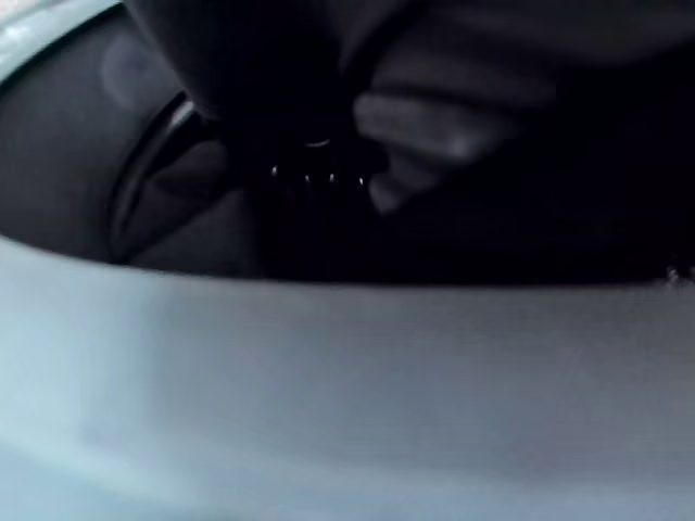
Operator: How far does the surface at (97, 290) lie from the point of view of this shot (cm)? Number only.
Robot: 4.8
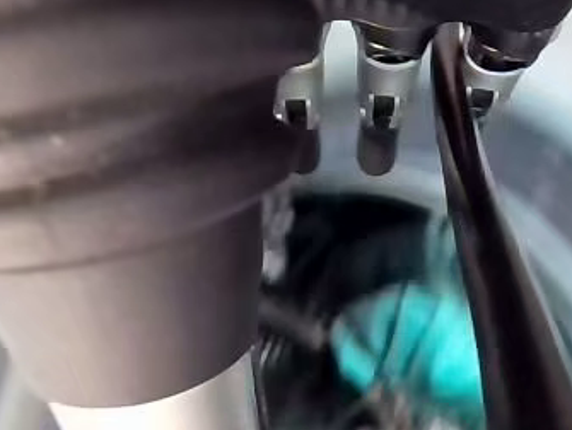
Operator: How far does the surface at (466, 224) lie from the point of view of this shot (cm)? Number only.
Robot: 8.4
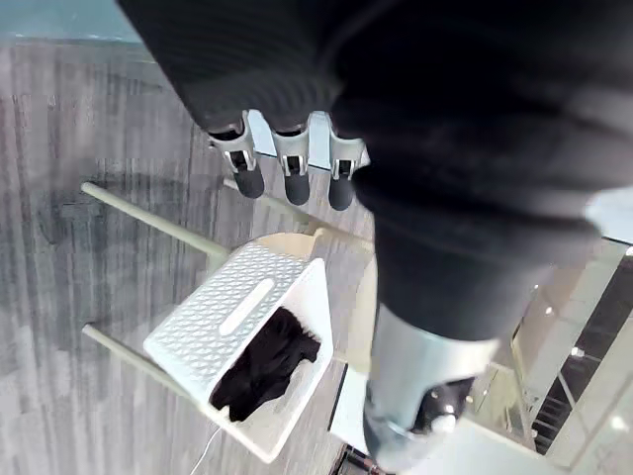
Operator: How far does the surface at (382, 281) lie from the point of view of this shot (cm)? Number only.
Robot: 8.7
